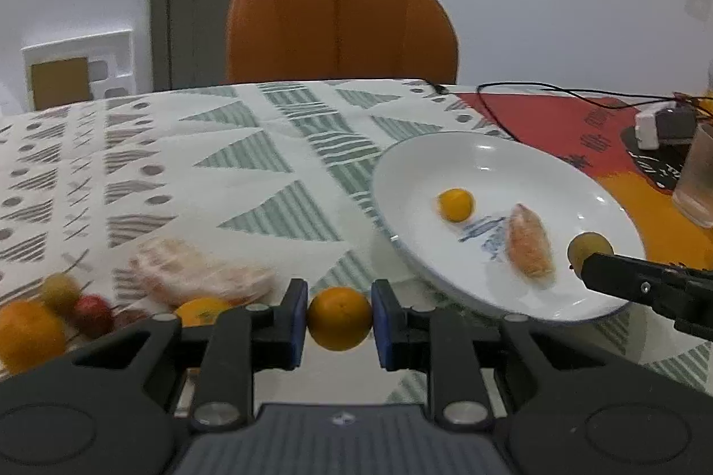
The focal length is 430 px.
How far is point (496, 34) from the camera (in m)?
1.07
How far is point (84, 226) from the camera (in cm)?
24.5
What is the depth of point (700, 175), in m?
0.34
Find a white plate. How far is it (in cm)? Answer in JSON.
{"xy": [503, 174], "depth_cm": 34.0}
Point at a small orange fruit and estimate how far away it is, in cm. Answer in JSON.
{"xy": [455, 202], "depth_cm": 29.5}
